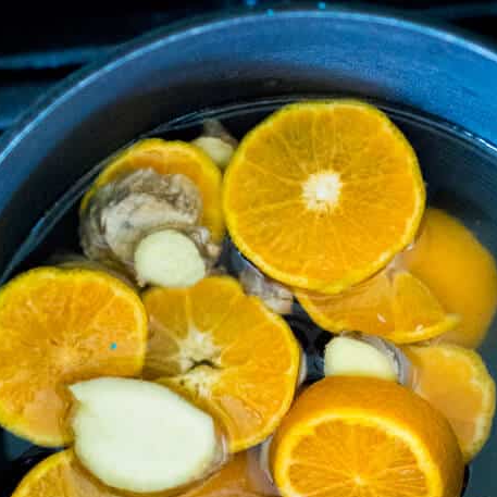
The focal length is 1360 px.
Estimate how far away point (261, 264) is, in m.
0.40
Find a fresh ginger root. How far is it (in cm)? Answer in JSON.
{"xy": [150, 228], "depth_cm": 39.8}
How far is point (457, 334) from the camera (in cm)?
40.3
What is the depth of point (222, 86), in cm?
40.6
